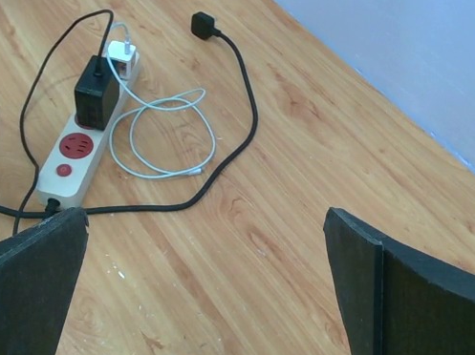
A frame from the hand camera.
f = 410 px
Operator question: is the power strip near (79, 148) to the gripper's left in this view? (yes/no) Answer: yes
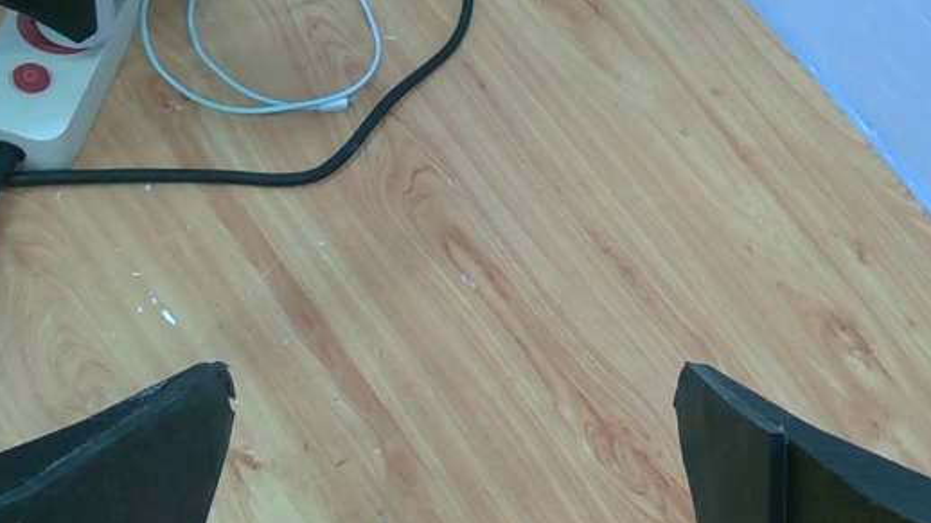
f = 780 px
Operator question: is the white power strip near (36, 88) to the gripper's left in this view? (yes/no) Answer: yes
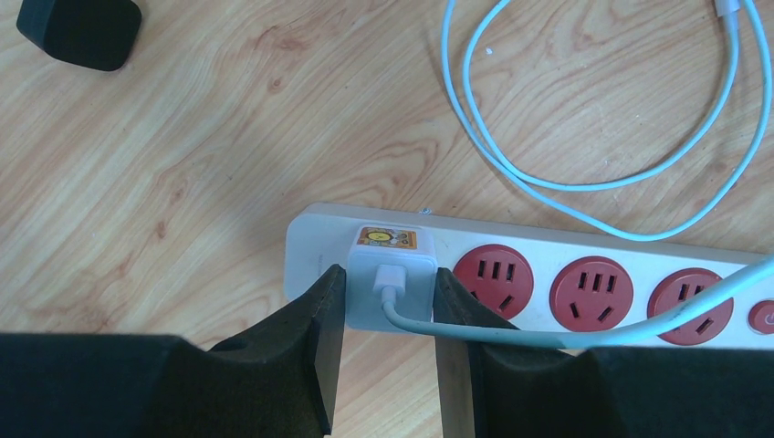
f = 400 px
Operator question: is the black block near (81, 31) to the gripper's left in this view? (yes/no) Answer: yes
